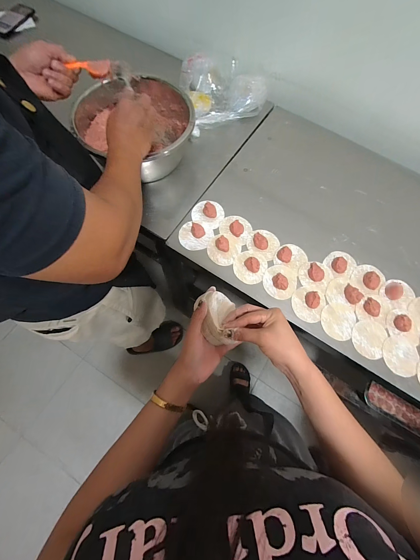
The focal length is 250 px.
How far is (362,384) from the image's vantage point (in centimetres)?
83.1

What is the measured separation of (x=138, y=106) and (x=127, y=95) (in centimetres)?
6.8

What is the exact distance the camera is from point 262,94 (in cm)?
75.1

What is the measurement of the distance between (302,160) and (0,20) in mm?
1094

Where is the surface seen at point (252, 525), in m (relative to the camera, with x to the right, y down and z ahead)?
(0.028, 0.163, 0.166)

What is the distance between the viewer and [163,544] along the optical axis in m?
0.156

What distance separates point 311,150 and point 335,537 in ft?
2.689

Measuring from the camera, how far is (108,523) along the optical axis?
0.171 m

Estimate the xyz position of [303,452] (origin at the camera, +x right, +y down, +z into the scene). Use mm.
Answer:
(165, 304, 441)

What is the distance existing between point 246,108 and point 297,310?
2.007ft

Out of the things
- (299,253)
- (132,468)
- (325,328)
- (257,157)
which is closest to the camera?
(132,468)

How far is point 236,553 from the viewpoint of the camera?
15.1cm

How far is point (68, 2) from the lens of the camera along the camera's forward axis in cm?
129.7

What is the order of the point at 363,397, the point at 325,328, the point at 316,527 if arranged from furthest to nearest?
the point at 363,397 > the point at 325,328 > the point at 316,527

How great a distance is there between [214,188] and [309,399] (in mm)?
546

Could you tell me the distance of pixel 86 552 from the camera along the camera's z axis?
0.157 meters

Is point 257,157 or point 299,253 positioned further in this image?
point 257,157

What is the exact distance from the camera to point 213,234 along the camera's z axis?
0.621m

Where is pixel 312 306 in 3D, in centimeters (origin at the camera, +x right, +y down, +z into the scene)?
(23.2, 6.1, 56.3)

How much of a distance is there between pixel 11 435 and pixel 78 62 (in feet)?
4.685

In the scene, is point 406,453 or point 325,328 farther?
point 406,453

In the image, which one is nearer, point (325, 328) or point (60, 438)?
point (325, 328)

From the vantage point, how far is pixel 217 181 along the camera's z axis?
68.0 cm
